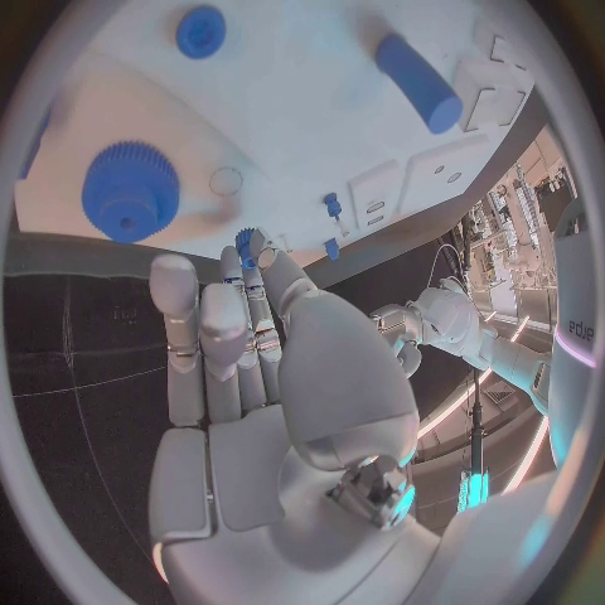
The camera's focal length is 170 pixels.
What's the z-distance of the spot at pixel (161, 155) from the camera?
Roughly 0.062 m.
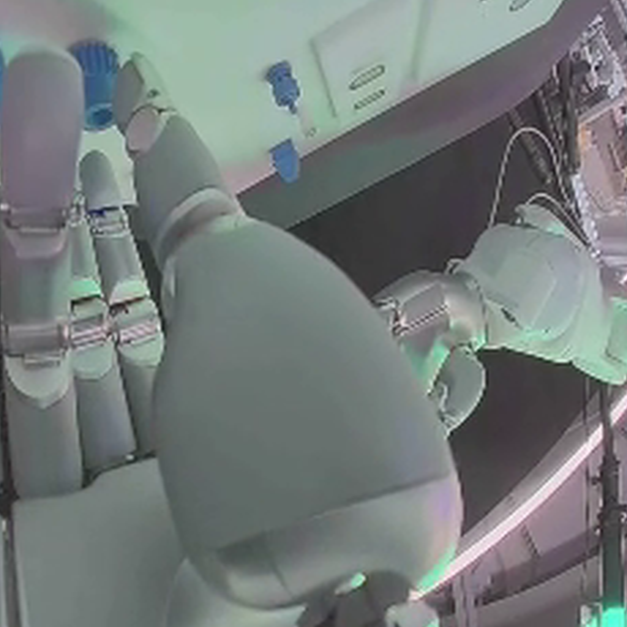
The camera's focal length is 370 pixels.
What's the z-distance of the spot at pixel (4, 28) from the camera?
Roughly 0.067 m.
